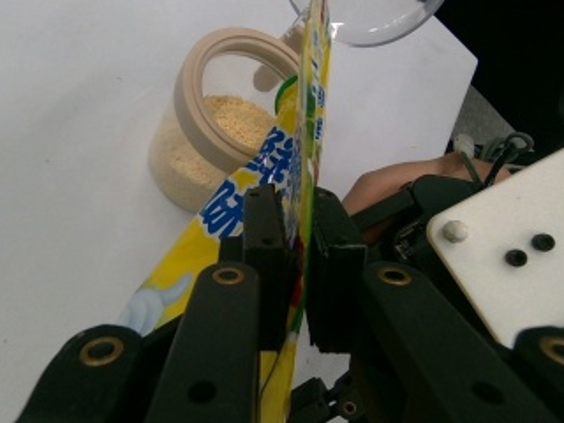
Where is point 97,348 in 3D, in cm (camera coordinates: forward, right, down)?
(5.8, -2.9, 2.2)

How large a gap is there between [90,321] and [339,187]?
20.8cm

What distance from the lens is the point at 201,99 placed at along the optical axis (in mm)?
175

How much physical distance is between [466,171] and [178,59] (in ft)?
0.700

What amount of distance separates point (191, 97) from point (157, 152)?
0.075m

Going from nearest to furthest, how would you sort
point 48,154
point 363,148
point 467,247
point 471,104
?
point 467,247 < point 48,154 < point 363,148 < point 471,104

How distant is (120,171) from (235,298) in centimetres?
20.1

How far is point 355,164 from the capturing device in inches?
13.20

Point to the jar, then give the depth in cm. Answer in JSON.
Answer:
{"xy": [215, 133], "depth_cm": 17.5}

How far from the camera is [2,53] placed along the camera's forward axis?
223mm

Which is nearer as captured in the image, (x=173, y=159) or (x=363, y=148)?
(x=173, y=159)

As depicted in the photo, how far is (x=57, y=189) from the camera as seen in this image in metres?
0.219

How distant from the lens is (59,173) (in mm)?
221

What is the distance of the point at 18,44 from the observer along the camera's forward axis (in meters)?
0.229

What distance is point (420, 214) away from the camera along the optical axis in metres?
0.151

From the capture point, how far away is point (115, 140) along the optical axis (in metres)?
0.243

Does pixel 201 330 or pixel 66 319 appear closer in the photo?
pixel 201 330

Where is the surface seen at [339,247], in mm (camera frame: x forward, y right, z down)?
(80, 12, 7)
